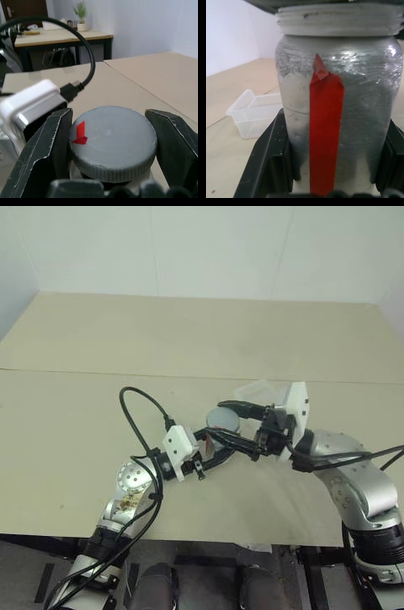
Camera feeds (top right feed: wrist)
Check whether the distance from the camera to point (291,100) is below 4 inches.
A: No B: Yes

B

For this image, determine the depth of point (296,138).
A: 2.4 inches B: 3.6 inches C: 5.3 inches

A

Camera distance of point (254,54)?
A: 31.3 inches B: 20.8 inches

A

